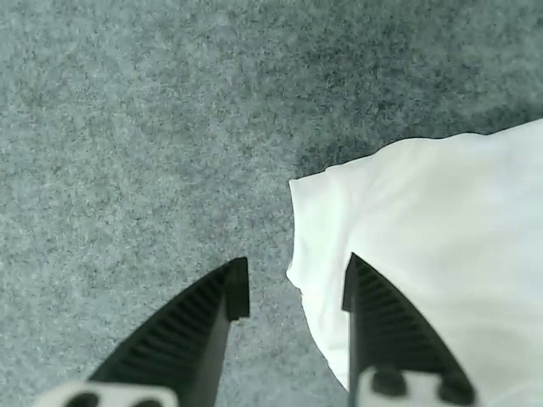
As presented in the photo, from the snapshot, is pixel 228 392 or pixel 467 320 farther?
pixel 228 392

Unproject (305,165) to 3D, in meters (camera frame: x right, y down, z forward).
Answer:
(0.019, -0.020, 0.199)

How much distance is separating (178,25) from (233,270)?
130 millimetres

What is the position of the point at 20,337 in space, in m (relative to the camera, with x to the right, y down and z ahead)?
(-0.149, 0.080, 0.229)

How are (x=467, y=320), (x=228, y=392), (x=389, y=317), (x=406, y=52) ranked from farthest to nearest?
(x=228, y=392) → (x=467, y=320) → (x=406, y=52) → (x=389, y=317)

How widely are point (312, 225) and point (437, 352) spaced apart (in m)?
0.11

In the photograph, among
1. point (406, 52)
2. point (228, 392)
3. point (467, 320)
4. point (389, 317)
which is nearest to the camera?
point (389, 317)

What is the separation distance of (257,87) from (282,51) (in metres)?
0.02

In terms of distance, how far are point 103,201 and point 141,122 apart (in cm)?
4.8

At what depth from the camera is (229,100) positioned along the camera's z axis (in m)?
0.19

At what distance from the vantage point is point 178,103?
0.19 meters

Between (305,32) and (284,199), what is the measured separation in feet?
0.27

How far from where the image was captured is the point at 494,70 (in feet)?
0.60

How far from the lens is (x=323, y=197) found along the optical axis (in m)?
0.19

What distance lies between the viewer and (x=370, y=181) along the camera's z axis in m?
0.19

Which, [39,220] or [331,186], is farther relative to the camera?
[39,220]

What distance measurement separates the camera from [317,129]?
194mm

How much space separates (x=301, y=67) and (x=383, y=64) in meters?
0.04

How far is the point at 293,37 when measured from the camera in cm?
18.6

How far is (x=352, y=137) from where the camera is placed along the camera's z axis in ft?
0.64

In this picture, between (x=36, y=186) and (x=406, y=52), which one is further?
(x=36, y=186)

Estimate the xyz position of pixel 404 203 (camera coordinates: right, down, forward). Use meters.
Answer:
(0.067, 0.000, 0.192)

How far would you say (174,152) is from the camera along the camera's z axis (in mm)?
199
